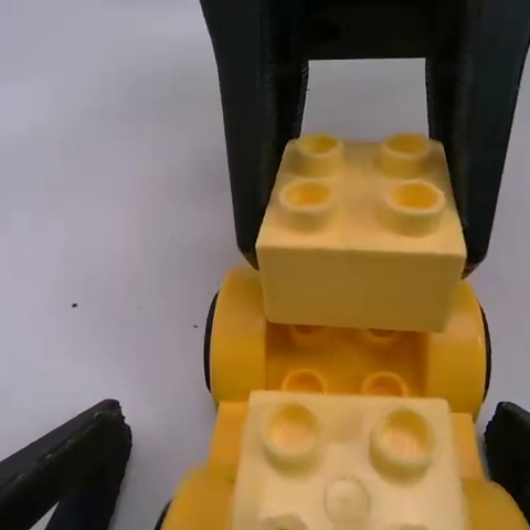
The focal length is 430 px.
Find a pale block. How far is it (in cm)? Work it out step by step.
Position in the image: (361, 293)
Edges: (260, 232), (462, 232)
Span in pixels = 462 - 260 = 202 px
Actual span ≈ 3.3 cm
Distance = focal length * actual span / span in pixels = 430 * 3.3 / 202 = 7.0 cm
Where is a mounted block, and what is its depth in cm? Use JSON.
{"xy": [343, 442], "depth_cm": 6.5}
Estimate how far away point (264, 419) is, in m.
0.066
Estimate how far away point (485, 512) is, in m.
0.063
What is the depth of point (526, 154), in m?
0.184
